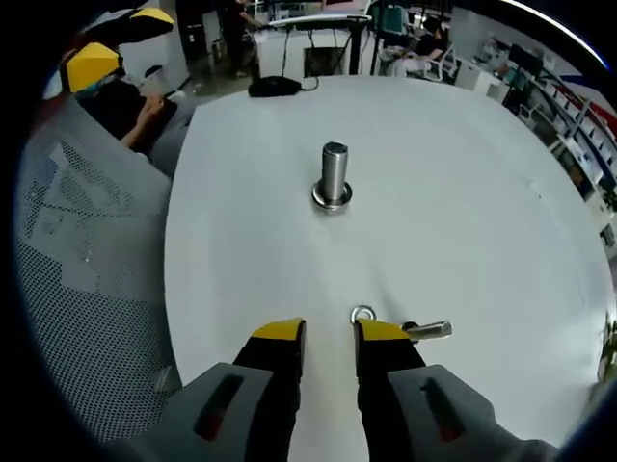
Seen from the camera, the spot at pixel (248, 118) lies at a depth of 11.3 in.
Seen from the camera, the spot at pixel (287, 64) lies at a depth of 55.0 in.
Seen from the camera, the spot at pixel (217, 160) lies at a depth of 9.2 in.
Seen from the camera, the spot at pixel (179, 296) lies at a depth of 5.6 in.
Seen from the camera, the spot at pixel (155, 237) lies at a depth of 7.0 in.
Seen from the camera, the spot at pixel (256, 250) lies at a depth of 6.7 in.
